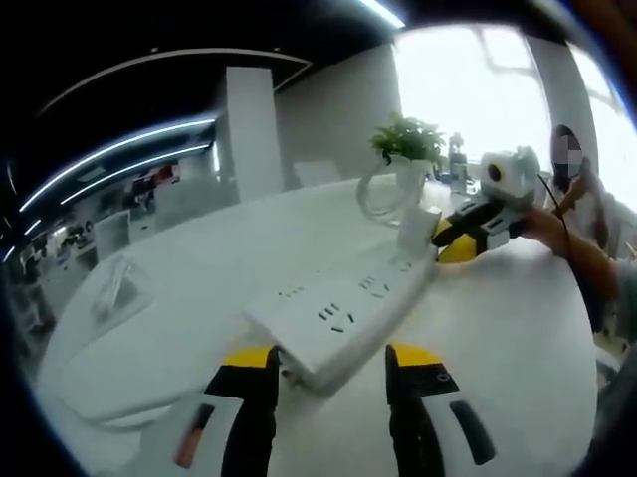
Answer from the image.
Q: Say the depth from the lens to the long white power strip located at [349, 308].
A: About 15.1 cm from the camera.
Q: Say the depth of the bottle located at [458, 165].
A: About 65.6 cm from the camera.
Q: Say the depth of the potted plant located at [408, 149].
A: About 77.7 cm from the camera.
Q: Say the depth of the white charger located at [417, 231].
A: About 22.4 cm from the camera.
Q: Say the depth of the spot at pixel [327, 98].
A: About 231.1 cm from the camera.
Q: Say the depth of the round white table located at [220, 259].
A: About 29.9 cm from the camera.
